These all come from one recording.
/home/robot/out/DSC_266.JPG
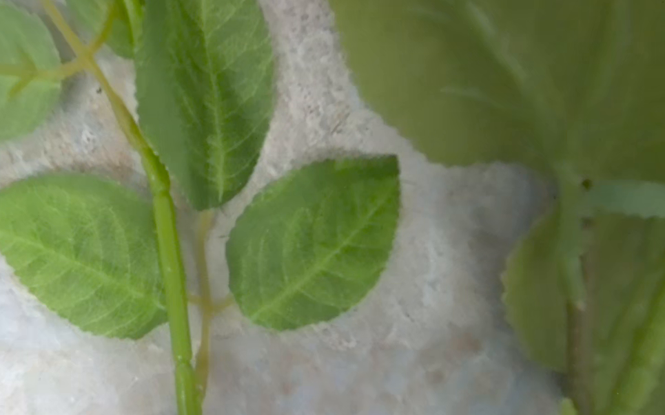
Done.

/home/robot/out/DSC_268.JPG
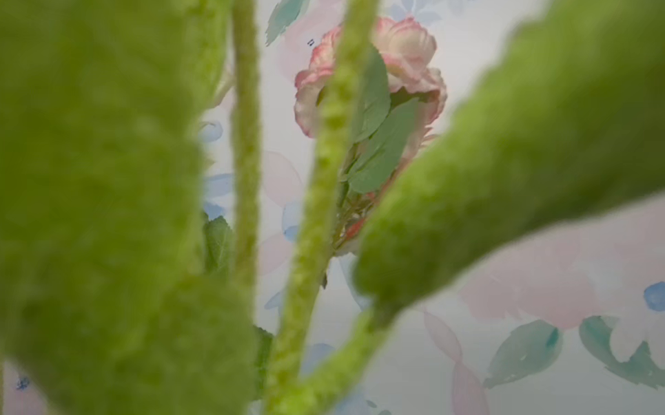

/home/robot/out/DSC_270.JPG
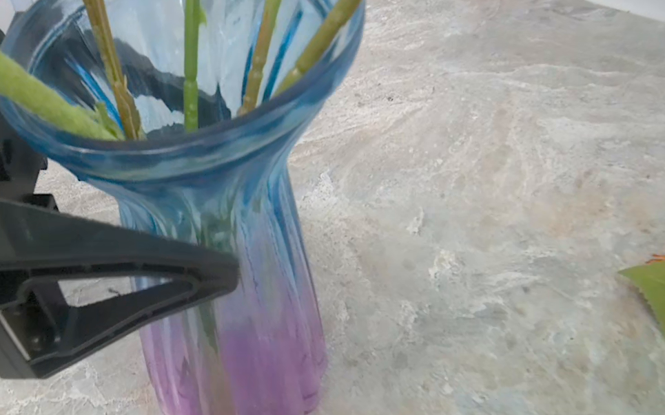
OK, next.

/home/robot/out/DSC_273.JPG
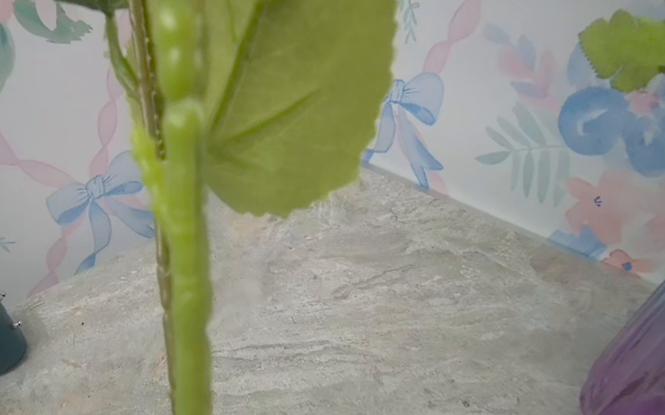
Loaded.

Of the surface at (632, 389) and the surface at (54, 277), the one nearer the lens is the surface at (632, 389).
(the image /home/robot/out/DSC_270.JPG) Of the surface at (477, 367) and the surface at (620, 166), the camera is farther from the surface at (620, 166).
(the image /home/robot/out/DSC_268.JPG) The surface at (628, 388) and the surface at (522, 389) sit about 84 millimetres from each other.
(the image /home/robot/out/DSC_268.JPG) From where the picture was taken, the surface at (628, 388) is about 540 millimetres away.
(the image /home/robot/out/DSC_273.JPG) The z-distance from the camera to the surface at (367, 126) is 125 millimetres.
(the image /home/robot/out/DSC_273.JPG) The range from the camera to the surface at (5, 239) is 510 millimetres.
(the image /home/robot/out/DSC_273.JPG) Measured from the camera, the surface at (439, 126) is 681 millimetres away.
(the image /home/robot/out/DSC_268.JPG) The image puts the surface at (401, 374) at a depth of 599 millimetres.
